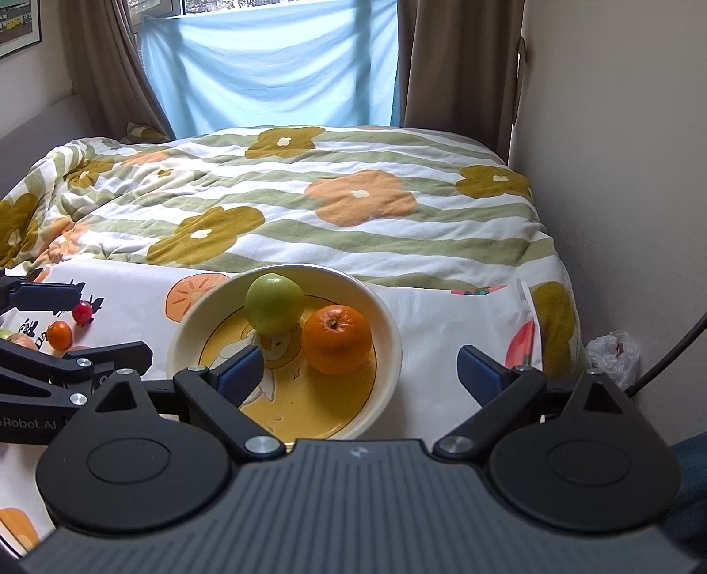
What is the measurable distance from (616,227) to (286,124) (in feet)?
4.641

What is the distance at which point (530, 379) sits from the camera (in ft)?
0.266

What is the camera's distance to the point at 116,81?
3.739ft

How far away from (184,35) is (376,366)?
5.610ft

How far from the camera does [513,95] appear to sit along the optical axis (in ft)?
3.474

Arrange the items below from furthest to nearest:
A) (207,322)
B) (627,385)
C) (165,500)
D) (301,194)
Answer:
(301,194) → (627,385) → (207,322) → (165,500)

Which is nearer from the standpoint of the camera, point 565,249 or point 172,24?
point 565,249

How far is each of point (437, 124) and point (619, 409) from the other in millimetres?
1412

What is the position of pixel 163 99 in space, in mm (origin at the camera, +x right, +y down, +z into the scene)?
(-1017, -912, 1332)

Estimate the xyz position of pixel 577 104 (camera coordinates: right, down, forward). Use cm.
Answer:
(63.4, -48.4, 69.7)

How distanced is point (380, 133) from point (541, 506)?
1.183 m

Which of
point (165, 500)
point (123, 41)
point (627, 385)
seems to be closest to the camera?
point (165, 500)

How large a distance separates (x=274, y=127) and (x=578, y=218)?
1128mm

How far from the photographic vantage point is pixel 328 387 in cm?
25.7

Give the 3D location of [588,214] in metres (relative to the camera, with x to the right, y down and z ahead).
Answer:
(0.627, -0.158, 0.725)

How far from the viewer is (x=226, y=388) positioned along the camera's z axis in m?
0.095

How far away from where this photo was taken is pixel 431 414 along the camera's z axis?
243mm

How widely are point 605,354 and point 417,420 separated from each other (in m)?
0.588

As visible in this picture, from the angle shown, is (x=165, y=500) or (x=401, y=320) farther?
(x=401, y=320)

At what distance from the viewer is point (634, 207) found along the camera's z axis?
531 millimetres

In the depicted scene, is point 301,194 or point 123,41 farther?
point 123,41

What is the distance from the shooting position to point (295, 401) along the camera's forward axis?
248 millimetres

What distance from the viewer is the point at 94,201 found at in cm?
86.7
